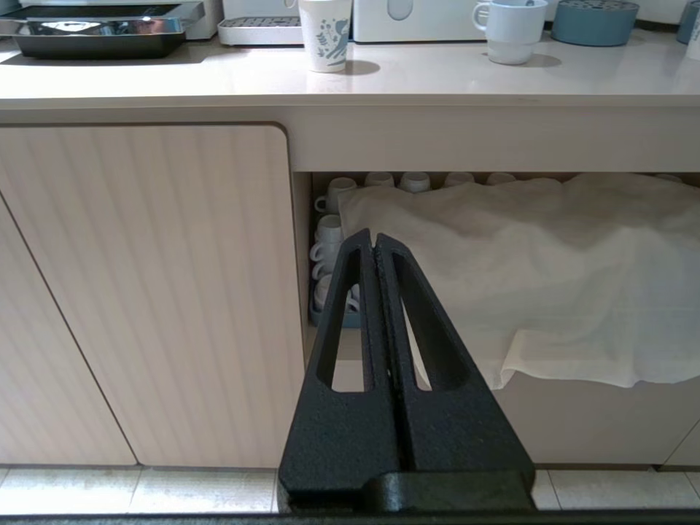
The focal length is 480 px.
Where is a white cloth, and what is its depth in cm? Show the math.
Pixel: (576, 268)
Endpoints: (531, 180), (543, 378)
Size in pixels = √((543 - 531)² + (378 - 180)²) = 198 px
True size ≈ 38.4 cm
Depth = focal length × true size / size in pixels = 480 × 38.4 / 198 = 93.1 cm
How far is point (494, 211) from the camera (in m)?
0.882
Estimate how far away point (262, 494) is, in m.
1.083
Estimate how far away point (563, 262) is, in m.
0.850
